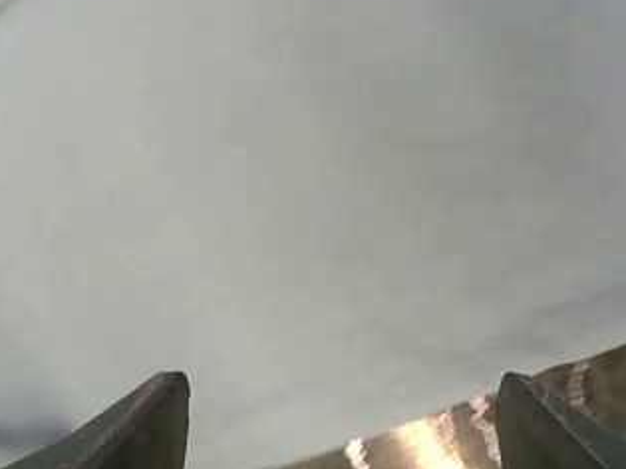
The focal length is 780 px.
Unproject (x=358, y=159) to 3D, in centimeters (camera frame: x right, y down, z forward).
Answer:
(1.7, -2.7, 29.1)

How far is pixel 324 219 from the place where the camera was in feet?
0.98

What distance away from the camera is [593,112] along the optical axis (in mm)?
263

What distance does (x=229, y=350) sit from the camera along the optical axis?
0.32 metres

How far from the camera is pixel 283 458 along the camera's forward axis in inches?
12.59

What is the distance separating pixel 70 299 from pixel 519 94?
20.4 centimetres

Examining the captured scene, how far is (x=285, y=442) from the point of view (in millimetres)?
318

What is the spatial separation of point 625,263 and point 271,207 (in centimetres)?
13.2

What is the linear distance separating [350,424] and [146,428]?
0.20 meters

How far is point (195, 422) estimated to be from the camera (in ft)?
1.08

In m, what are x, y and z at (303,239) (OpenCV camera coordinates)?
(-0.004, 0.002, 0.302)

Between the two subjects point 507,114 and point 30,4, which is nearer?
point 507,114

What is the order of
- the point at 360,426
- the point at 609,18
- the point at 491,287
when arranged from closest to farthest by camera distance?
1. the point at 609,18
2. the point at 491,287
3. the point at 360,426

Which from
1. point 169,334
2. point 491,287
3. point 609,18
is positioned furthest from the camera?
point 169,334

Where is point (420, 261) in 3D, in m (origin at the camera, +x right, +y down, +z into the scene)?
(0.040, 0.010, 0.289)

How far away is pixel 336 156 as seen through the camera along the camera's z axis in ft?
0.96

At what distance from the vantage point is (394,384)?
29.9 cm

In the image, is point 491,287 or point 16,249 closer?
point 491,287

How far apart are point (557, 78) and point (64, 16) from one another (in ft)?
0.63

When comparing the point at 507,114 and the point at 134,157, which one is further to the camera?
the point at 134,157

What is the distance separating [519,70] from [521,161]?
0.03 m

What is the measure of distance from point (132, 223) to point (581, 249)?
0.582 feet

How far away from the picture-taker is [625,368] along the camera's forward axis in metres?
0.27
